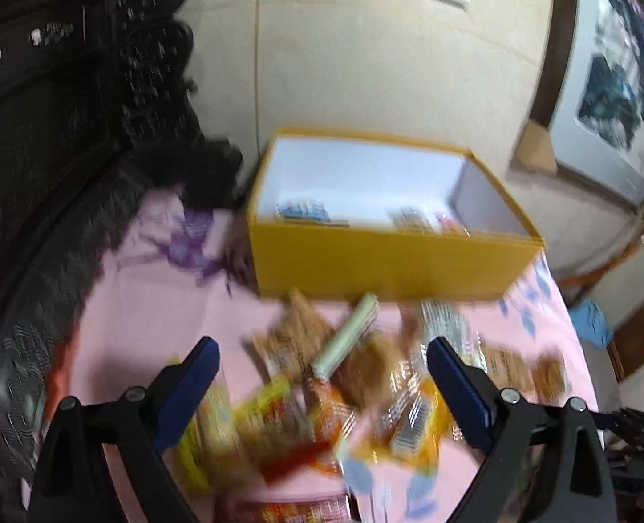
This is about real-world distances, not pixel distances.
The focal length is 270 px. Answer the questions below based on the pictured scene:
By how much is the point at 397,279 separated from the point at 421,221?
18.8cm

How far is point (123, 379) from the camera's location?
0.710ft

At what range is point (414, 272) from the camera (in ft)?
0.865

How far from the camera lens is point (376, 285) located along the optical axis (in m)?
0.280

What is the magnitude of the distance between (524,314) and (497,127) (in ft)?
1.056

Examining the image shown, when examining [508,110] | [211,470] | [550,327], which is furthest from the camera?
[508,110]

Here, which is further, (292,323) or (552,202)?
(552,202)

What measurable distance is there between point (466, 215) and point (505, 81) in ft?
0.847

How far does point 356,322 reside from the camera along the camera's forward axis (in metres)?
0.266

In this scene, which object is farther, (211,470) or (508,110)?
(508,110)

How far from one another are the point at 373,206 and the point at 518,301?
28.0 cm

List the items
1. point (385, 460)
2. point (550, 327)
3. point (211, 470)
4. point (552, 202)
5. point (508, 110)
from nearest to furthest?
point (211, 470)
point (385, 460)
point (550, 327)
point (508, 110)
point (552, 202)

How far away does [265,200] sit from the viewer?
294 millimetres

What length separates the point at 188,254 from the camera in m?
0.342

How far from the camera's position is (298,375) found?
230mm

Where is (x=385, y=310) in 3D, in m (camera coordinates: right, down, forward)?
(0.074, 0.056, 0.309)

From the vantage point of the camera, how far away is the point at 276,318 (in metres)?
0.292

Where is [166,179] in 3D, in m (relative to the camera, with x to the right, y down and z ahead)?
(-0.243, -0.129, 0.366)

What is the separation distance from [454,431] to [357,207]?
13.83 inches

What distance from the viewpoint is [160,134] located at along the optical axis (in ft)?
1.032

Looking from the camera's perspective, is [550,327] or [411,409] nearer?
[411,409]

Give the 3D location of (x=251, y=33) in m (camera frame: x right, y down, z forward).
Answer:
(-0.101, -0.328, 0.281)

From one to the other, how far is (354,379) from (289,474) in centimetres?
10.3
